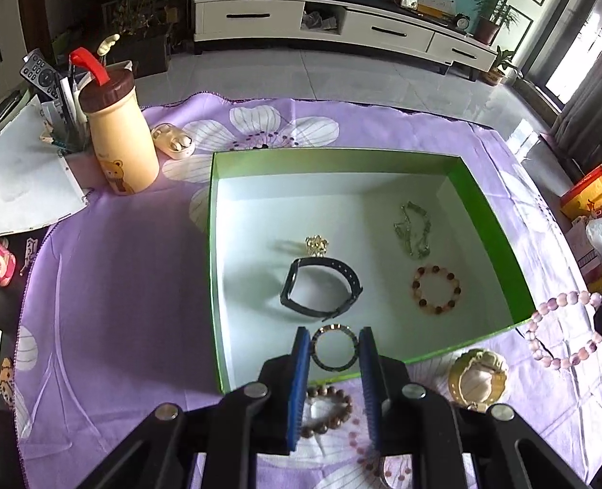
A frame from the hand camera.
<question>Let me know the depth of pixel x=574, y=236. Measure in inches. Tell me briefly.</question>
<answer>The camera is separated from pixel x=574, y=236 by 34.7 in.</answer>
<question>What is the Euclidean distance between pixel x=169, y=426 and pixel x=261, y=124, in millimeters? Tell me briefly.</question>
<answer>The distance from pixel x=169, y=426 to pixel x=261, y=124 is 402 mm.</answer>
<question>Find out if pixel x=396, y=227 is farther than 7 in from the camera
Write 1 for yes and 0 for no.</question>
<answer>1</answer>
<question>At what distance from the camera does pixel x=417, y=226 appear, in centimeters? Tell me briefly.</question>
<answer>The distance between the lens and pixel x=417, y=226 is 32.6 cm.</answer>
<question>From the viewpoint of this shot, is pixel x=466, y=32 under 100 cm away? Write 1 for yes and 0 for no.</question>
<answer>0</answer>
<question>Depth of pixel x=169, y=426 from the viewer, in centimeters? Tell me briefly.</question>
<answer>From the viewpoint of this photo, pixel x=169, y=426 is 6.3 cm away.</answer>
